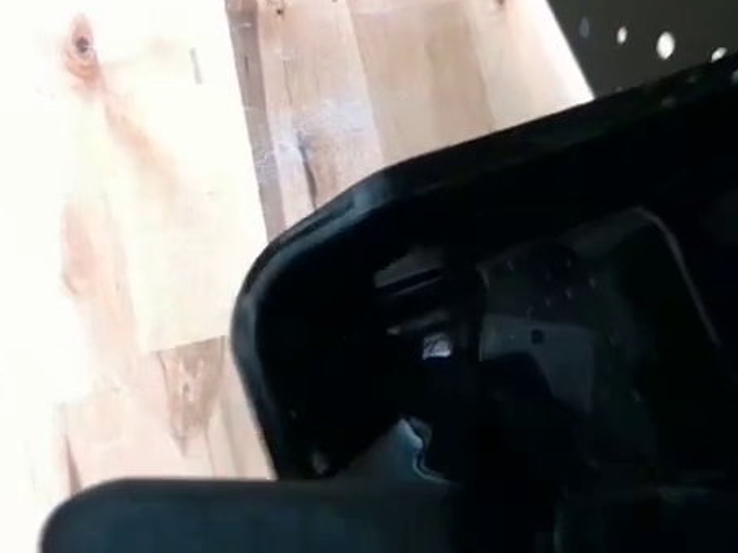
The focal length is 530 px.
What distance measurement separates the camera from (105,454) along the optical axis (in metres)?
0.167

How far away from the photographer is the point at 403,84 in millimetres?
190

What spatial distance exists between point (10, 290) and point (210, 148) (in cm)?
7.6

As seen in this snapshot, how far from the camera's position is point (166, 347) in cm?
17.3

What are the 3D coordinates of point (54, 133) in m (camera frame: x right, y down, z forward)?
(-0.104, -0.048, 0.188)

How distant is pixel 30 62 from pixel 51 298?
0.083 m

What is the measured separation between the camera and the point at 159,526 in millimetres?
36

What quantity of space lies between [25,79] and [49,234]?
0.186 ft

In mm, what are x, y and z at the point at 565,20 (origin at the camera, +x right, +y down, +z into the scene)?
(74, -96, 190)

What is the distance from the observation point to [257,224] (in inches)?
7.09

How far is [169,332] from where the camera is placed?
0.174 metres

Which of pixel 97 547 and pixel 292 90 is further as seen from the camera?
pixel 292 90

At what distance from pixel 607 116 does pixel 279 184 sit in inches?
4.81

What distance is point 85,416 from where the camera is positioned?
169mm

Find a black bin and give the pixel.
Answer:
[588,260]

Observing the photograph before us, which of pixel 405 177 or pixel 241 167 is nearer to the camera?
pixel 405 177

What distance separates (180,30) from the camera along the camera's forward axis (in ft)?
0.639
